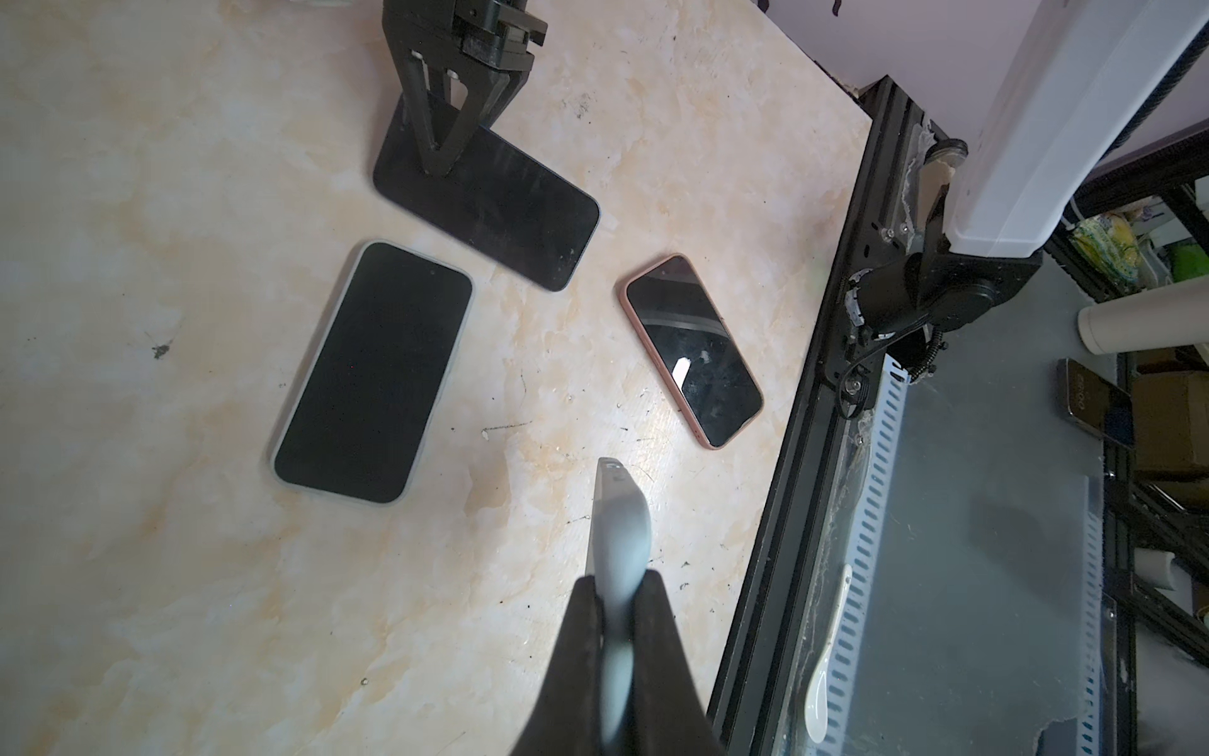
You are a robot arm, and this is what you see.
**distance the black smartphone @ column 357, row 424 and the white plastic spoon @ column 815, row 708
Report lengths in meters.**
0.396

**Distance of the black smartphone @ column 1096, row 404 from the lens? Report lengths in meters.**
0.584

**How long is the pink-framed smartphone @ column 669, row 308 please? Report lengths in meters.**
0.150

